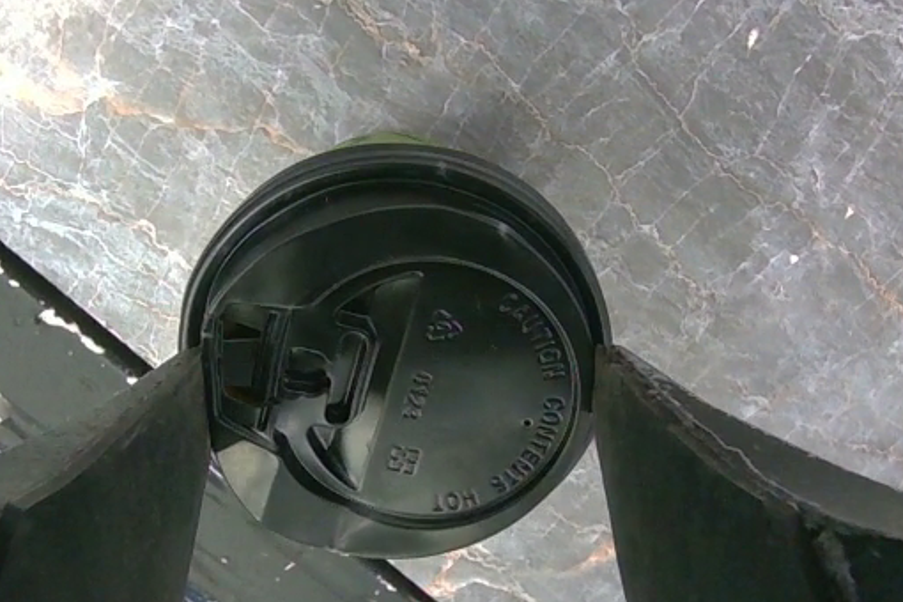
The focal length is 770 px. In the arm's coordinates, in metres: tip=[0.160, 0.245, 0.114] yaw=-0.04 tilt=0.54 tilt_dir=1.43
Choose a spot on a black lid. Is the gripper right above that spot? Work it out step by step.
Black lid: pixel (397, 324)
Where the gripper would land: (404, 364)
Gap right in the picture ≈ -0.001 m
Gap up in the picture ≈ 0.009 m
Picture right, in the arm's axes = (cos(yaw), sin(yaw)) = (cos(-0.04), sin(-0.04)) = (0.999, -0.040)
Picture up, in the arm's axes = (-sin(yaw), cos(yaw)) = (0.040, 0.999)
Move = gap right × picture right + gap up × picture up = -0.001 × (0.999, -0.040) + 0.009 × (0.040, 0.999) = (-0.001, 0.009) m
Target = tip + move = (0.160, 0.245) + (-0.001, 0.009) = (0.159, 0.254) m
Length of the move = √((-0.001)² + 0.009²) = 0.009 m
Lined up (within 0.02 m)? 0.009 < 0.02, so yes
